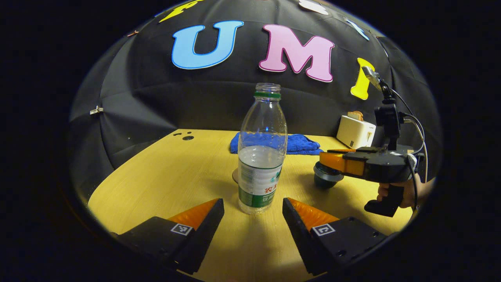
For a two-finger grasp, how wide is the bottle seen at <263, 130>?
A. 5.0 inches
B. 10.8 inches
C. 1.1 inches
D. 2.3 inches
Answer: D.
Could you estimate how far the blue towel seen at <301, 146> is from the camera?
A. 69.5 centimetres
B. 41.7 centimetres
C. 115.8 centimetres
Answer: B.
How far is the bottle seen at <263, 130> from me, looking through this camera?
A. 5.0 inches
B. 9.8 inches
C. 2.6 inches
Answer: A.
